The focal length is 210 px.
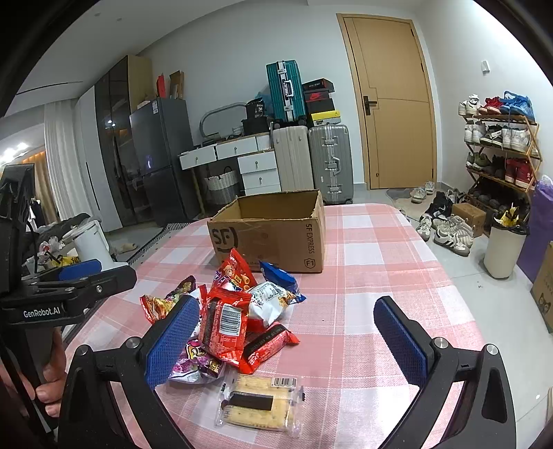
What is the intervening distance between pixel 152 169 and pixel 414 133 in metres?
3.368

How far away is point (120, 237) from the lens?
2.535m

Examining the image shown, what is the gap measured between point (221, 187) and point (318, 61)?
75.95 inches

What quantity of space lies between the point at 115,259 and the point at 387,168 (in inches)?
134.13

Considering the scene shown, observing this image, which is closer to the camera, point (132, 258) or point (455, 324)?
point (455, 324)

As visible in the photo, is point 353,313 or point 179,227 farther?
point 179,227

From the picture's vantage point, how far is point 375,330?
0.821 feet

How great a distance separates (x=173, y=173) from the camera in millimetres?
2177

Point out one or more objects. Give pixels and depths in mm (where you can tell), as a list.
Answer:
- pink checked tablecloth (373, 263): 394 mm
- open cardboard box (273, 235): 370 mm
- clear-wrapped cracker pack (259, 404)
- shoe rack (498, 155)

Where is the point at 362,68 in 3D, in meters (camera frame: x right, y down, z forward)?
(0.918, -2.057, 1.818)

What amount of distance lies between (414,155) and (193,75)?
3.148m

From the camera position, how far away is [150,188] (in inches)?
91.48

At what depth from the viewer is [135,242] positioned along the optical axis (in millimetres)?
2223

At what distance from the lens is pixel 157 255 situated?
591 mm

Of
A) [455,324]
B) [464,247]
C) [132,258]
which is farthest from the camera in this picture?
[132,258]

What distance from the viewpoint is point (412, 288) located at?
296mm

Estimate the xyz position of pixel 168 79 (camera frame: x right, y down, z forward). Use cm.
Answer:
(-168.2, -226.9, 202.6)

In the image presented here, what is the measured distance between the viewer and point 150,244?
6.847 feet
